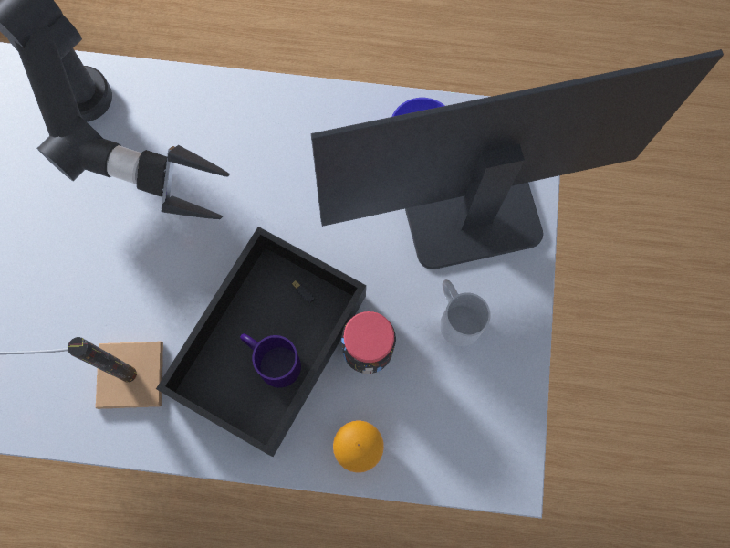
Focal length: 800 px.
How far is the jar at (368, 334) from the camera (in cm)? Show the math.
Actual span: about 10.1 cm
Endpoints: (368, 311), (368, 373)
Span in pixels = 373 - 311 = 62 px
Depth = focal length * actual span / span in pixels = 800 * 10.1 / 62 = 130.3 cm
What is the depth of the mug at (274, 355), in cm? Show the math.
Actual span: about 7.0 cm
Endpoints: (254, 365), (294, 346)
Span in pixels = sqrt((294 - 254)^2 + (365 - 346)^2) = 44 px
Depth = focal length * actual span / span in pixels = 800 * 7.0 / 44 = 127.3 cm
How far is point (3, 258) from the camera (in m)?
1.345
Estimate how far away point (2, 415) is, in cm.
127.6
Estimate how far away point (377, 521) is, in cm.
209.2
